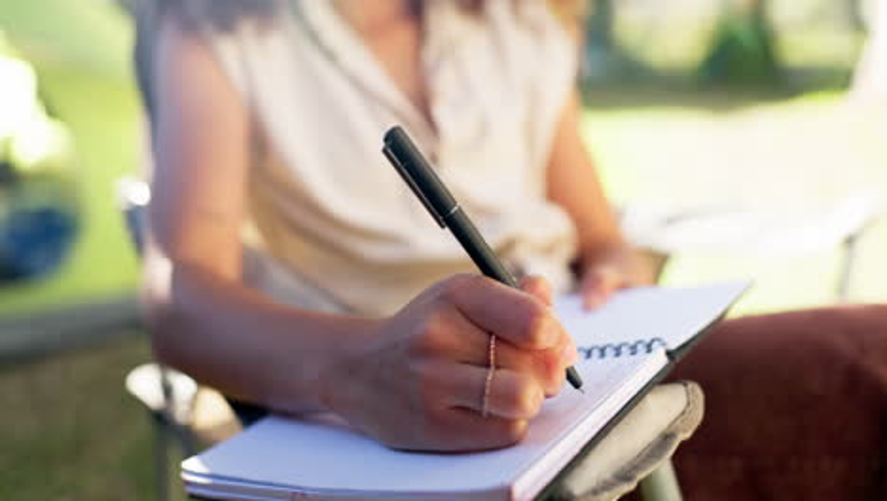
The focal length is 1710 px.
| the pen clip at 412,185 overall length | 3.9cm |
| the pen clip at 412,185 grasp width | 0.3cm |
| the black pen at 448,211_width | 1.1cm |
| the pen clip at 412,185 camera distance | 67.0cm |
